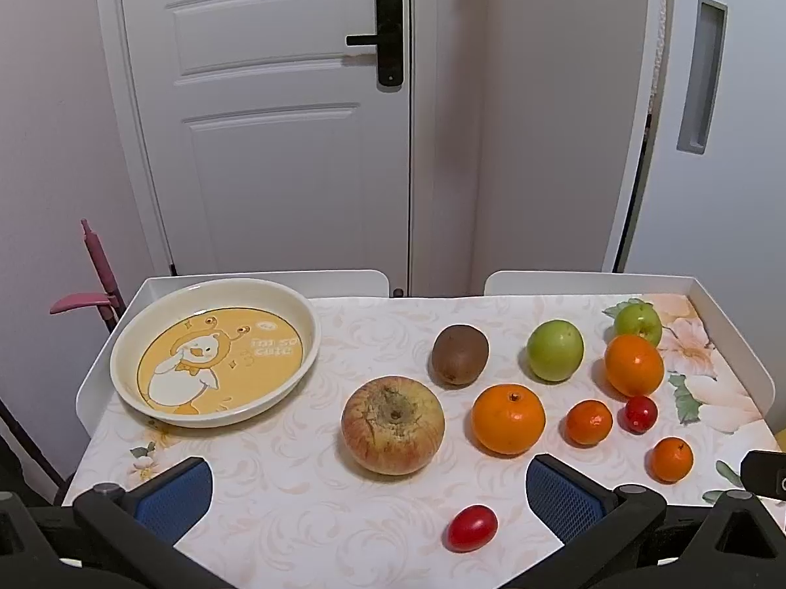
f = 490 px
- which one is shorter in length in real life, the kiwi or the red tomato at (x=472, y=527)?
- the red tomato
- Moving the plate at (x=213, y=352) horizontally to reach the red tomato at (x=472, y=527): right or left?
- right
- Going by the photo, to move the plate at (x=213, y=352) to where the orange at (x=508, y=420) is, would you go right or left?
- right
- To get the red tomato at (x=472, y=527) to the orange at (x=508, y=420), which way does it have to go in the frame: down or up?
- up
- Pretend the robot grabs the plate at (x=213, y=352) and brings it to the kiwi. Does the gripper carry it left or right in the frame?
- right
- Where is the plate at (x=213, y=352) vertically in the frame compared to the red tomato at (x=472, y=527), up or down?
- up
- Assuming the red tomato at (x=472, y=527) stays put, should the kiwi be carried down or up in the picture to reach it?
- down
